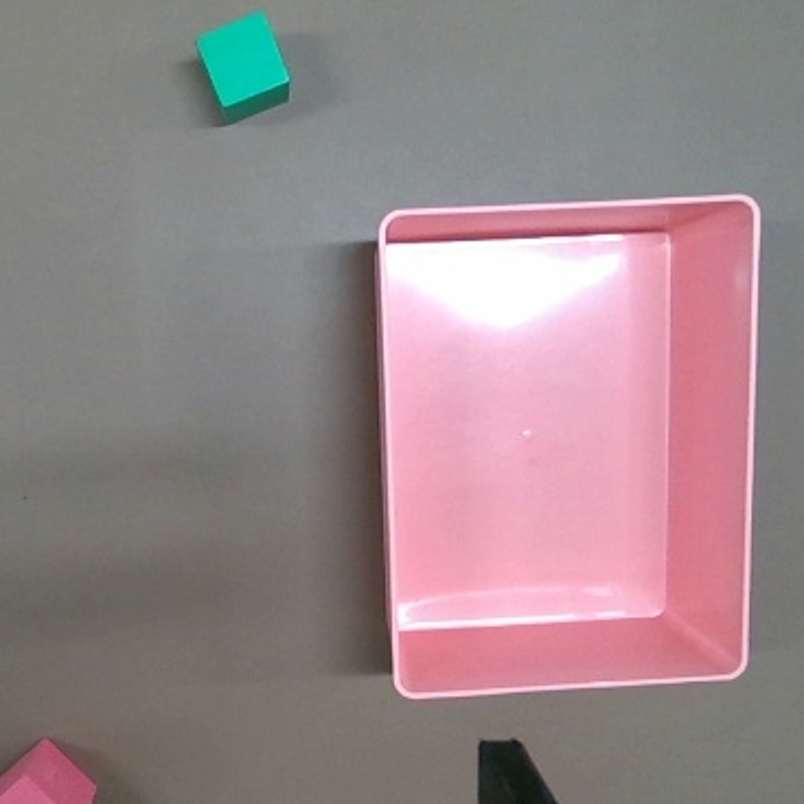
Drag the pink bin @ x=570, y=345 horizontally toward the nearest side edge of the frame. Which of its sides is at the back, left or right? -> left
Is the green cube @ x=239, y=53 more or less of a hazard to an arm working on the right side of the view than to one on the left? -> less
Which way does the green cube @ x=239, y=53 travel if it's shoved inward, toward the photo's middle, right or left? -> right
